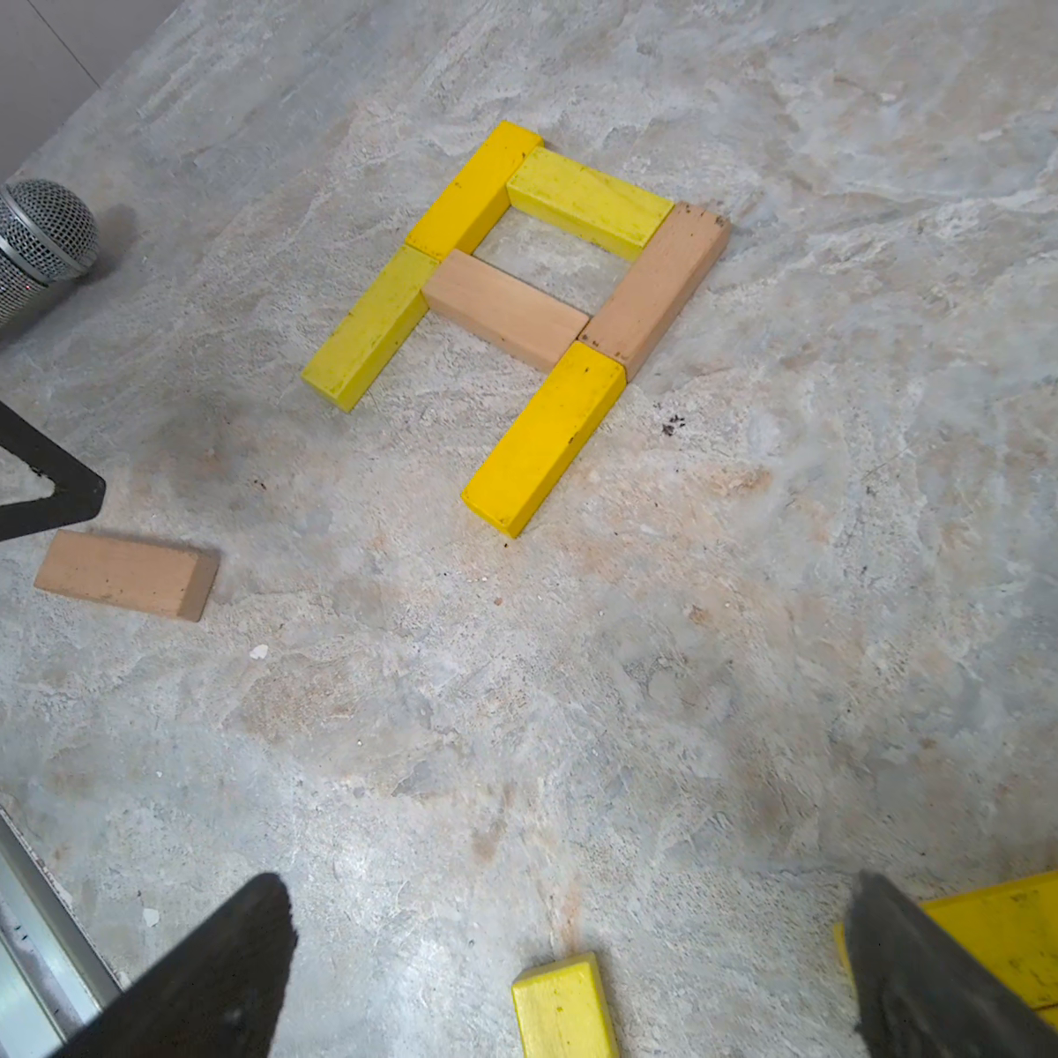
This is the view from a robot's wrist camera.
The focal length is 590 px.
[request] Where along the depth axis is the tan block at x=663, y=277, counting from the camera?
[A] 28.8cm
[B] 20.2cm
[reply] A
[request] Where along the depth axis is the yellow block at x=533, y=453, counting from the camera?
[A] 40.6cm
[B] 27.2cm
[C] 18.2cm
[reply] B
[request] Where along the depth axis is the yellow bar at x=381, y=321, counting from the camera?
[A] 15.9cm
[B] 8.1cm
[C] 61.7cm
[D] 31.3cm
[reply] D
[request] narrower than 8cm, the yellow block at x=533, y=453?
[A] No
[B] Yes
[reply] B
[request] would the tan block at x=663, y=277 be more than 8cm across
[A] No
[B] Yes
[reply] A
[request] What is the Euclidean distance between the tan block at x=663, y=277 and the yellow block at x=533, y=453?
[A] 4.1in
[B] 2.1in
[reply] A
